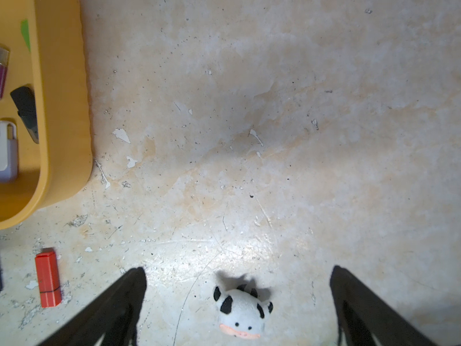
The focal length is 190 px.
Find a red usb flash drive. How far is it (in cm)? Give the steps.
Pixel: (46, 258)
Edge pixels: (44, 252), (52, 307)
Span in pixels = √((52 - 44)² + (307 - 252)²) = 56 px
Real span ≈ 5.7 cm
Depth = focal length × real span / span in pixels = 190 × 5.7 / 56 = 19.3 cm
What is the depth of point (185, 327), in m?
0.219
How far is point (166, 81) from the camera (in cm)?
20.5
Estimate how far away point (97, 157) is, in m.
0.210
